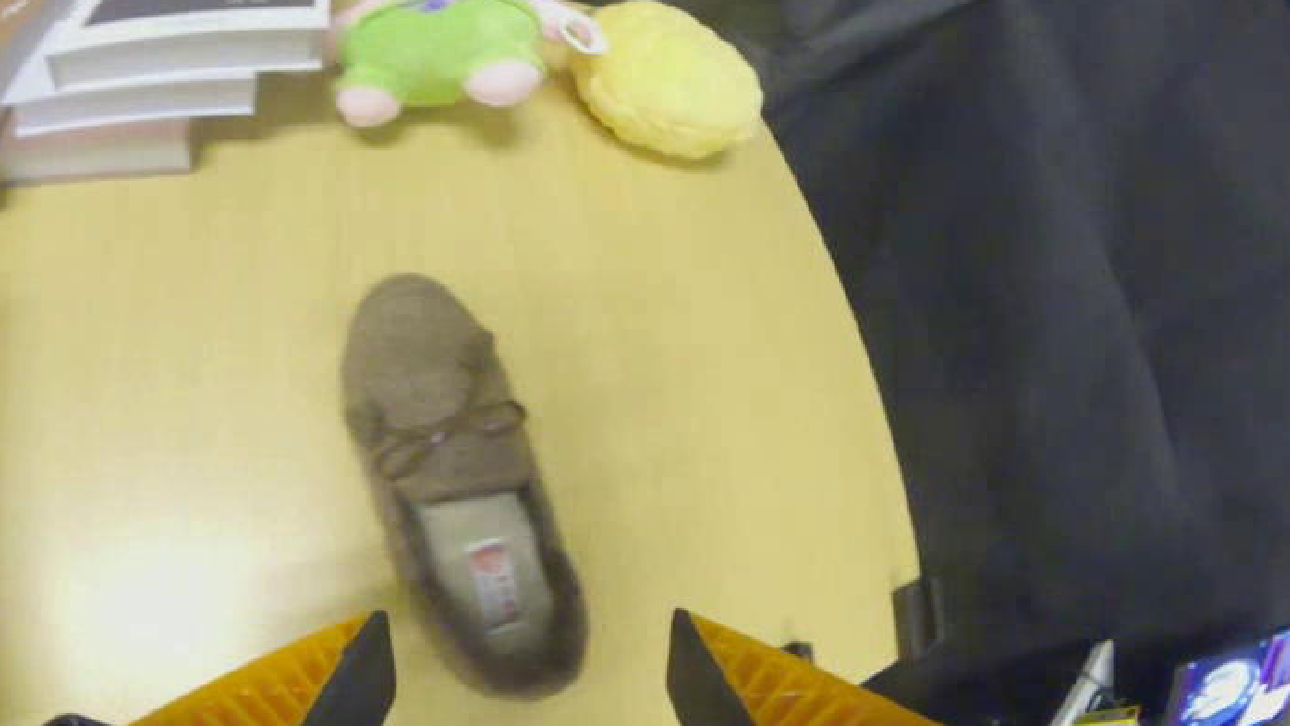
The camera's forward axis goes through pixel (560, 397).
With axes x right, y up, z backward, give the vector in centimetres that goes from the camera to the brown fuzzy shoe. (-4.0, -3.7, -24.4)
